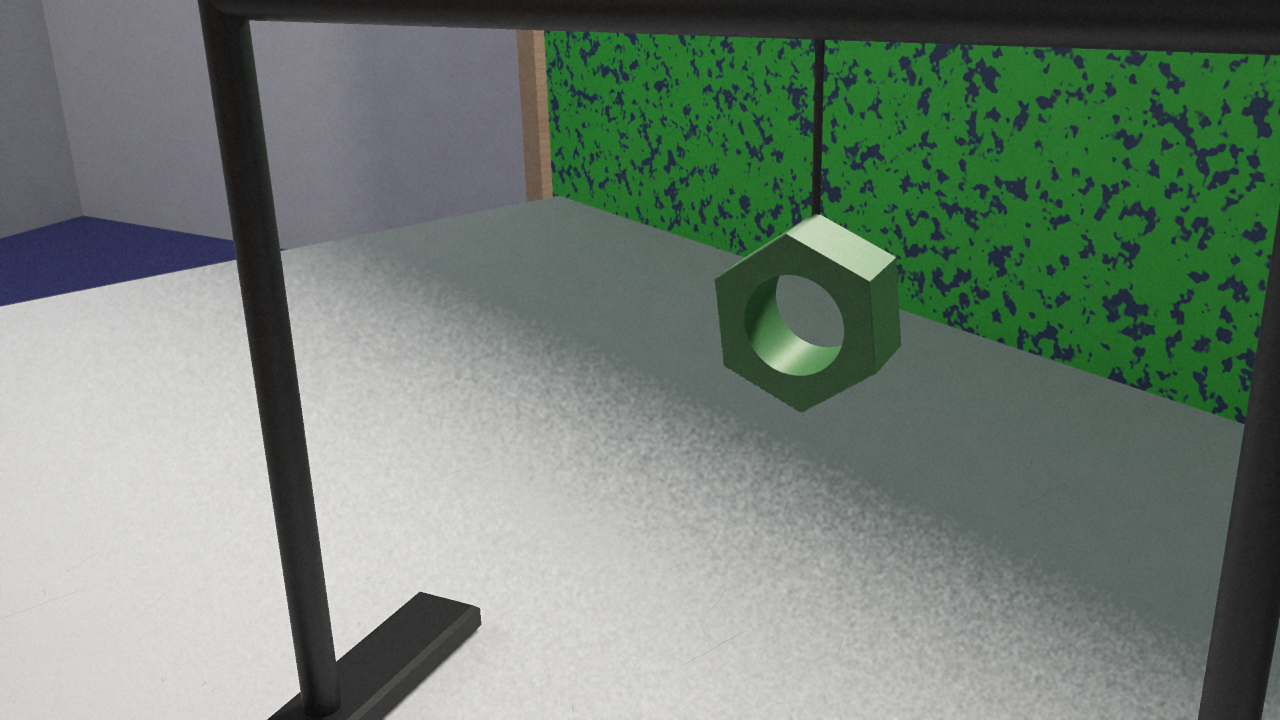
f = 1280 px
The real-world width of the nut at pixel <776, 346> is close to 47 mm.
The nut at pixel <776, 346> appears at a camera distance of 314 mm.
